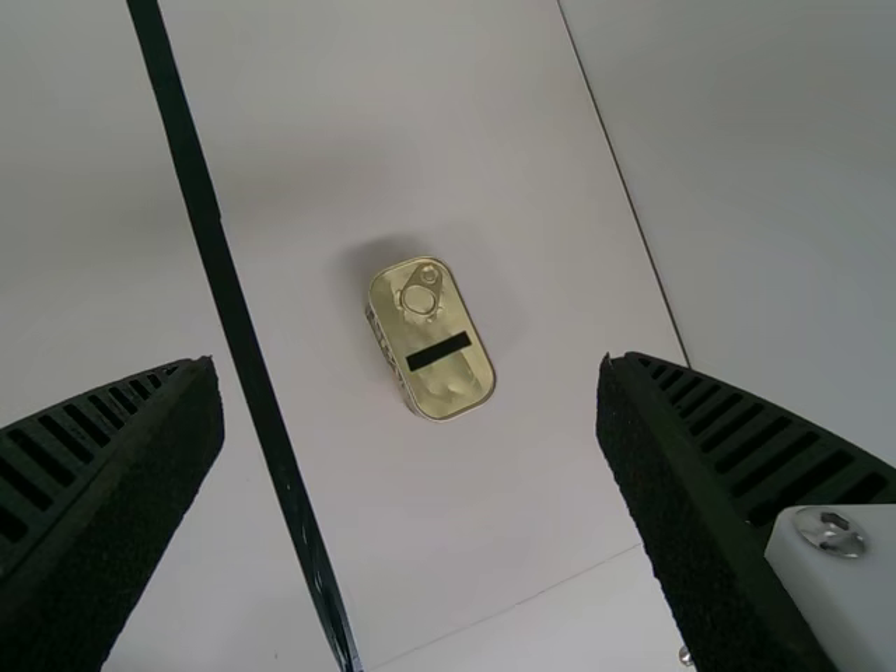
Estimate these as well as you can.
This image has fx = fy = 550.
<question>Can you estimate how wide the tin at (431, 340) actually is?</question>
<answer>0.059 m</answer>
<question>Length of the tin at (431, 340)?</question>
<answer>0.101 m</answer>
<question>Estimate how far from the lens the tin at (431, 340) is.</question>
<answer>0.341 m</answer>
